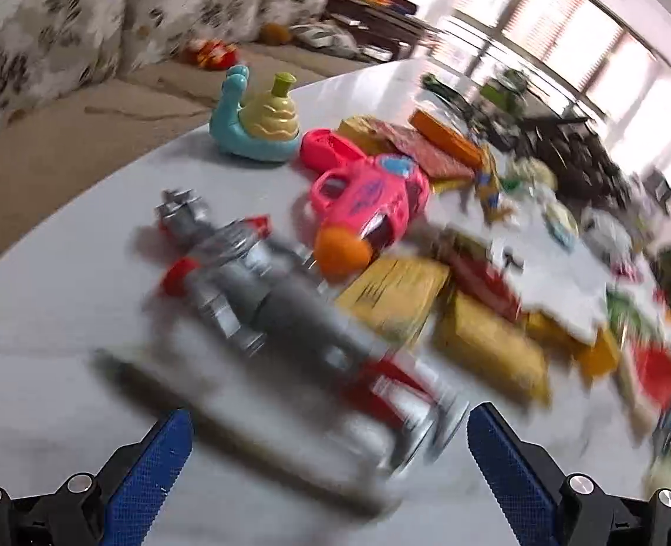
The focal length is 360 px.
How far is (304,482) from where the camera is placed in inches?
4.80

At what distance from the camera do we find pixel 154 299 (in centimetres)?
15.1

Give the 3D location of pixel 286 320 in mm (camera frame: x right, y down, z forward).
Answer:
(-18, 17, 130)

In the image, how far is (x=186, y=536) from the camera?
0.093m

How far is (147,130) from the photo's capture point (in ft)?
2.714

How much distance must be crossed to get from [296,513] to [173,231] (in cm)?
14.0

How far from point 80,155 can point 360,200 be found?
83.9cm

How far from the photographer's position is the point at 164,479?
0.259 ft

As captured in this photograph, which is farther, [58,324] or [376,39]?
[376,39]

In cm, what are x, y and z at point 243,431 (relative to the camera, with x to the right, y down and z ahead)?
(-3.6, 6.1, 12.8)

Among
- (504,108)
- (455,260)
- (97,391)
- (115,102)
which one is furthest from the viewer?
(115,102)

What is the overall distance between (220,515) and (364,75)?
0.582 meters

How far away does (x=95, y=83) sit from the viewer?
925 millimetres

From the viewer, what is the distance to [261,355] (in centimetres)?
15.2

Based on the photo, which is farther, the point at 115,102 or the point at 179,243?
the point at 115,102

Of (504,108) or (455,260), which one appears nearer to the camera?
(455,260)

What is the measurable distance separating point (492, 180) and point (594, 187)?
0.312 metres

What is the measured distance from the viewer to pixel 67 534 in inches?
1.56

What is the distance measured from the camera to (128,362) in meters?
0.127

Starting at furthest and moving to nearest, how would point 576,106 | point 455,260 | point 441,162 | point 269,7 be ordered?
point 576,106
point 269,7
point 441,162
point 455,260

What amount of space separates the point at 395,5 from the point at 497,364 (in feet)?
10.710

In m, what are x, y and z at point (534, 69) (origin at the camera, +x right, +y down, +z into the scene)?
(2.402, -2.557, 3.429)

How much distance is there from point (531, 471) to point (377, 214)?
15.8cm
